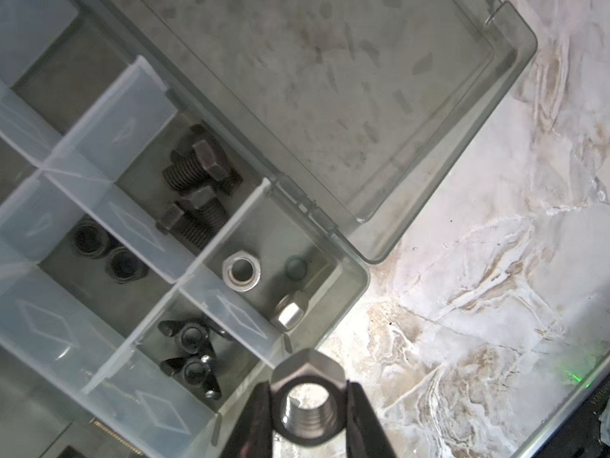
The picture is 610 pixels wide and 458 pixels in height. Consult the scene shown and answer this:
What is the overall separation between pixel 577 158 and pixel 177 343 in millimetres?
325

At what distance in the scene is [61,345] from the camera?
5.76 inches

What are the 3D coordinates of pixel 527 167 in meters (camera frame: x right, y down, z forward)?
(0.173, -0.044, 0.222)

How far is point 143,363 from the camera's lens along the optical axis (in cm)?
17.8

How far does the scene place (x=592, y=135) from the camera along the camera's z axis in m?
0.229

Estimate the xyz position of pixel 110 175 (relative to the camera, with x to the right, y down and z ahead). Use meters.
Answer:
(-0.115, -0.029, 0.176)

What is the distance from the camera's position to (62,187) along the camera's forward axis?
0.428 ft

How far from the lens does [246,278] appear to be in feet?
0.631

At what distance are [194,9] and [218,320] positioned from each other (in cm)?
18.0

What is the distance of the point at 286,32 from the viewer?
19.7 cm

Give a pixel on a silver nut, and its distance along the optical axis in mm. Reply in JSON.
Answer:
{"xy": [308, 420], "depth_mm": 93}

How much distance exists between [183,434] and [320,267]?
4.66 inches

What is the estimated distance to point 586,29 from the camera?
226mm

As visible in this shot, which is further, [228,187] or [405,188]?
[405,188]

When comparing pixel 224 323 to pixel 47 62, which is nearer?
pixel 224 323

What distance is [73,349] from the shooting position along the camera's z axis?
15.0 centimetres

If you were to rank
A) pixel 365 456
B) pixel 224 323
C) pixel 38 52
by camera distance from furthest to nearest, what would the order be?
1. pixel 38 52
2. pixel 224 323
3. pixel 365 456

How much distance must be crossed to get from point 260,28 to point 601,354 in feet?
1.181
